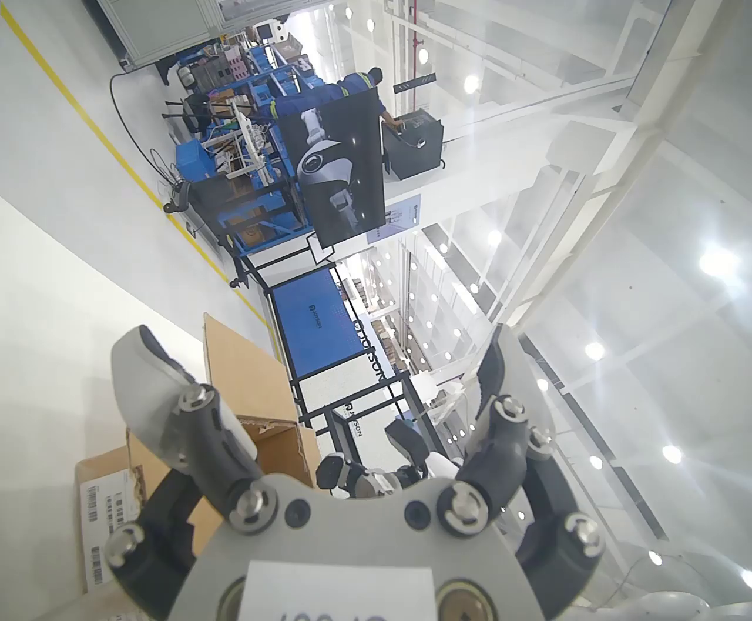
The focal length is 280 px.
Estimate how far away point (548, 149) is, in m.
4.280
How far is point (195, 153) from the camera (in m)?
2.734
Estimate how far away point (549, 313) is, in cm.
762.5
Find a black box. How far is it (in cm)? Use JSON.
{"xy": [413, 154], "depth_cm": 354.5}
